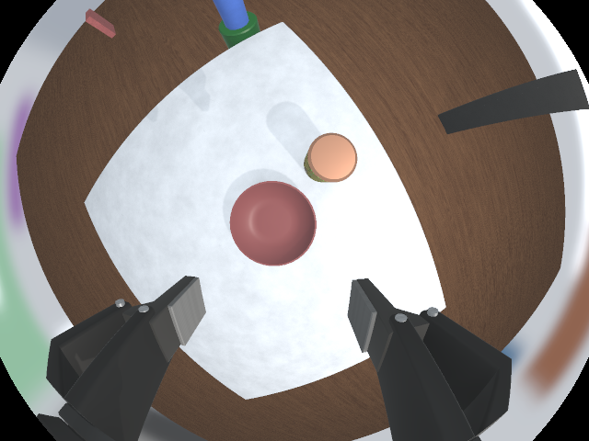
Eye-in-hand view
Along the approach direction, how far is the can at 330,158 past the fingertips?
164 mm
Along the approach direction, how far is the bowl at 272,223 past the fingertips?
285 mm
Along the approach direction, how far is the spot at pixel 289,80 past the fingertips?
284 mm
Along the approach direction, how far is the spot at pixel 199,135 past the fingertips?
287 mm
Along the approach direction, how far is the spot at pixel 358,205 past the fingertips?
286 mm
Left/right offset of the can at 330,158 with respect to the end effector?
right 58 mm
